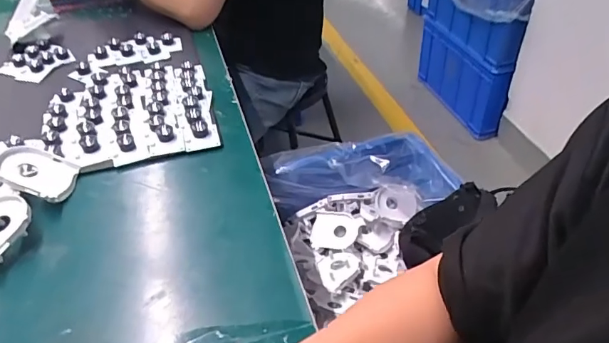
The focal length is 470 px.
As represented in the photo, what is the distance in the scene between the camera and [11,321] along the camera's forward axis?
42.7 cm

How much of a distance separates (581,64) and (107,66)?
115.7cm

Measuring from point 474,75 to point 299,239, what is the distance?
0.990m

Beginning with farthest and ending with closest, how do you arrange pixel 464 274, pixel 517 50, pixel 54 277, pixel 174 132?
pixel 517 50 > pixel 174 132 > pixel 54 277 > pixel 464 274

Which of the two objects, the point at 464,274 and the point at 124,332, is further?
the point at 124,332

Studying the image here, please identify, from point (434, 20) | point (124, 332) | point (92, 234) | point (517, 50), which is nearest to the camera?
point (124, 332)

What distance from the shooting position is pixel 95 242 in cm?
50.2

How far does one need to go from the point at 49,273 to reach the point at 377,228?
507 mm

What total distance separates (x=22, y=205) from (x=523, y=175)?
5.138 feet

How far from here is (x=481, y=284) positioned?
1.084ft

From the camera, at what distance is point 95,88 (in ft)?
2.266

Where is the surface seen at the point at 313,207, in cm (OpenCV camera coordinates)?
(1.6, 6.3, 83.4)

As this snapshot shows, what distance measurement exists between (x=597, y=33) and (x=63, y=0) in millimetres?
1263

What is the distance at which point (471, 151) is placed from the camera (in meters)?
1.618

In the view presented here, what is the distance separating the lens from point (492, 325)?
0.322 m

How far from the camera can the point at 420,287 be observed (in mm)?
358

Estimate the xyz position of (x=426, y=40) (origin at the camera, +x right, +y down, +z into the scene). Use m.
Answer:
(0.435, -0.467, 1.701)

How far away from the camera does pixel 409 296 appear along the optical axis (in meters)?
0.353

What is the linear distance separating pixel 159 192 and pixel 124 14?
0.545m

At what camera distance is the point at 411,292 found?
1.170ft

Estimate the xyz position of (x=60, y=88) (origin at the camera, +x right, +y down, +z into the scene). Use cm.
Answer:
(-35.6, -12.0, 68.9)

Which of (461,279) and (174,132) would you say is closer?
(461,279)
